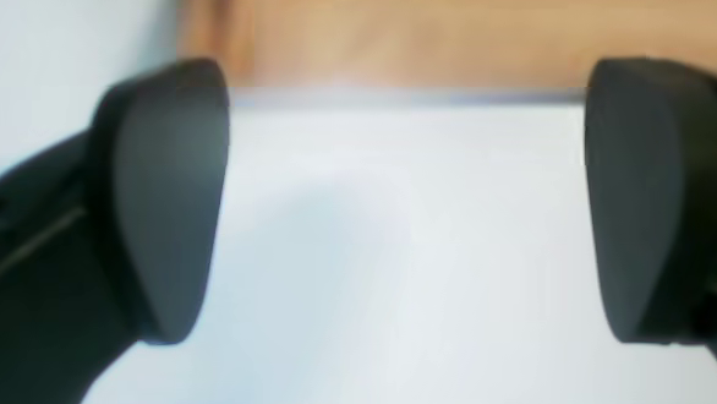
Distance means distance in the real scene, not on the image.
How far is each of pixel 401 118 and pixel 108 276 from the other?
3.38 inches

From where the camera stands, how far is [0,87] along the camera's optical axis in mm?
148

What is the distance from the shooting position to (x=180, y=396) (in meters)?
0.149

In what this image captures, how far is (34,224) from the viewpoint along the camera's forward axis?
0.075 meters

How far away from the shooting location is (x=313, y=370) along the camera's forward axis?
151 mm

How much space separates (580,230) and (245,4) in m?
0.095

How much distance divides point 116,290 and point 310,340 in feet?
0.231

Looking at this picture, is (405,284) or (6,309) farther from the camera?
(405,284)

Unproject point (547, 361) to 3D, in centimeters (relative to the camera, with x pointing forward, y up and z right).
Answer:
(15.6, -3.7, 4.5)

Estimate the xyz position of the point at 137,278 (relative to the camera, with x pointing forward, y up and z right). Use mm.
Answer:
(85, -9, -26)

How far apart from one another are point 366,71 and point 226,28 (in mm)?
33

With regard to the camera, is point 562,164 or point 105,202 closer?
point 105,202

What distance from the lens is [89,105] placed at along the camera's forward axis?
149 millimetres

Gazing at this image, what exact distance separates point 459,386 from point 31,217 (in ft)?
0.346

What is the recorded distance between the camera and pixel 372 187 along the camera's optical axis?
154 millimetres

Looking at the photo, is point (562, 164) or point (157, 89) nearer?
point (157, 89)

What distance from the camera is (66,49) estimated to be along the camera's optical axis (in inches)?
5.88

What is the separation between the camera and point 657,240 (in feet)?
0.257

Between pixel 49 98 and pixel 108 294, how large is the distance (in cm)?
7.9

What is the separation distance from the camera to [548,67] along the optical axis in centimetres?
15.9

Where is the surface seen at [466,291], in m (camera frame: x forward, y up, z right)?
(0.155, -0.021, 0.026)
